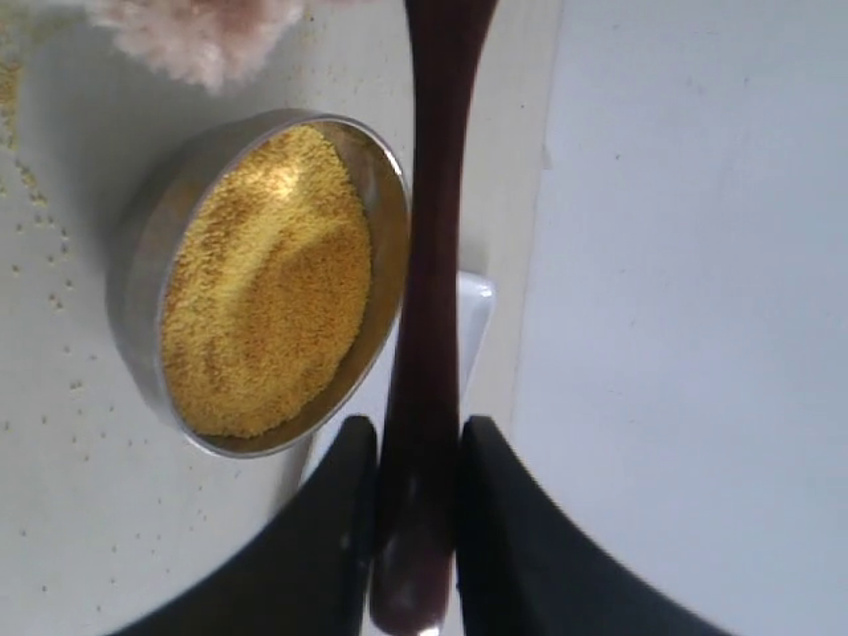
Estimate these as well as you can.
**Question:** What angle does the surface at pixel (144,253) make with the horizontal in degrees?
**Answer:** 84°.

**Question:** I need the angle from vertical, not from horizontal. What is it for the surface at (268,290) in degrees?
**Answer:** 68°.

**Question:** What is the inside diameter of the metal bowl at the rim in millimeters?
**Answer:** 134 mm.

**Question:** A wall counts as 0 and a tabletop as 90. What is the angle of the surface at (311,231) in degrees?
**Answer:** 75°.

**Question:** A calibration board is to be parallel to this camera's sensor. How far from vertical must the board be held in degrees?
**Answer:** 28°.

